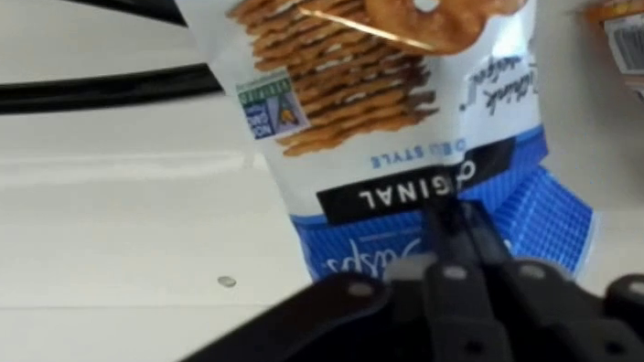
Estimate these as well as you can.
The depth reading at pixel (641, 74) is 0.32 m.
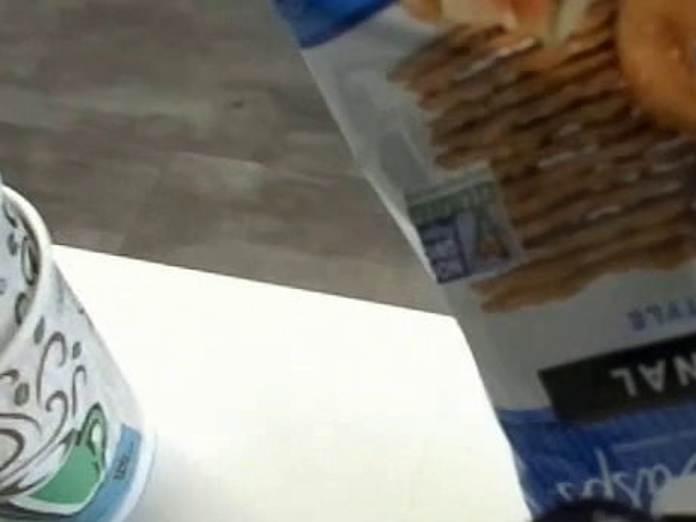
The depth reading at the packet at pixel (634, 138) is 0.14 m.
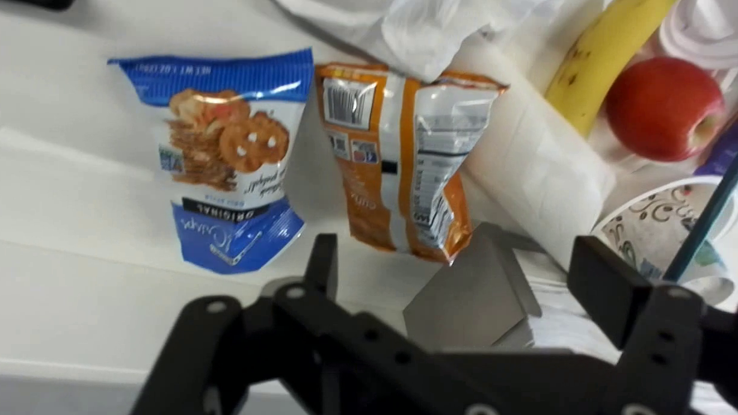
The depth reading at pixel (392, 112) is 0.29 m.
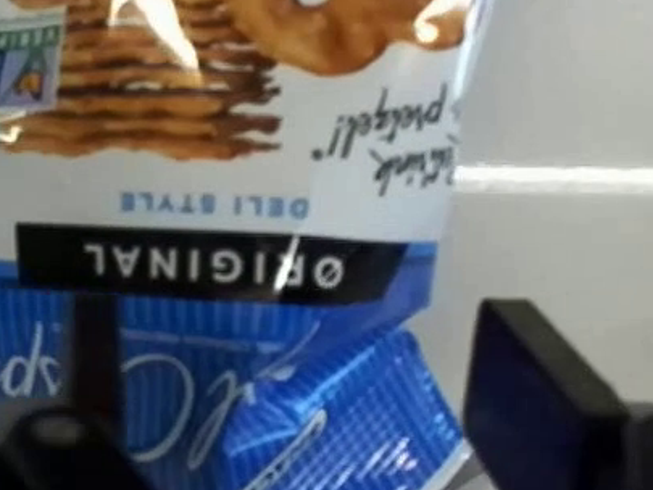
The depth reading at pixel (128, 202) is 0.21 m.
